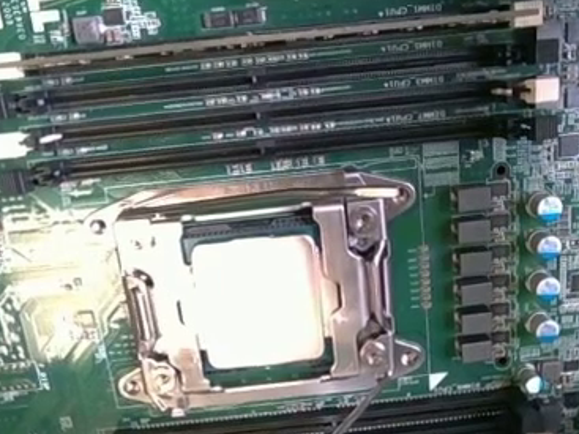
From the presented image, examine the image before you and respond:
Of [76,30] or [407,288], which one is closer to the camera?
[76,30]

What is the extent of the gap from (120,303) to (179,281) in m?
0.024

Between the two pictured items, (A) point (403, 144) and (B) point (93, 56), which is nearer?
(B) point (93, 56)

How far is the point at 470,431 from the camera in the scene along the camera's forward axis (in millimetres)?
212

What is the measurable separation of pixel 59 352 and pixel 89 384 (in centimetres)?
1.5

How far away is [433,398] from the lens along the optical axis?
21.2 cm

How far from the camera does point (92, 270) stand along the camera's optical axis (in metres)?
0.202

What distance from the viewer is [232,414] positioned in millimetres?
215

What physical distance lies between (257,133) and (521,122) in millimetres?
77

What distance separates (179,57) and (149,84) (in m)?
0.012

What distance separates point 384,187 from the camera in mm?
194

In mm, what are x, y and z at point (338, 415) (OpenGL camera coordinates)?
(17, -69, -210)

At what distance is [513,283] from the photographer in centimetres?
20.4

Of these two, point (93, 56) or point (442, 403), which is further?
point (442, 403)

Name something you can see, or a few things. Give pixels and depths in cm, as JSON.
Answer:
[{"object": "green motherboard", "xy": [480, 382], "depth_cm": 21.3}, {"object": "cpu", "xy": [256, 303], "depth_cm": 19.6}]

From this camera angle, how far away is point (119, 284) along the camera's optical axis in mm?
203

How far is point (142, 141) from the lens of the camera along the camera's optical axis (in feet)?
0.622

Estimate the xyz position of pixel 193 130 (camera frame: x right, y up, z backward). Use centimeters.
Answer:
(-2.8, 2.6, -18.9)
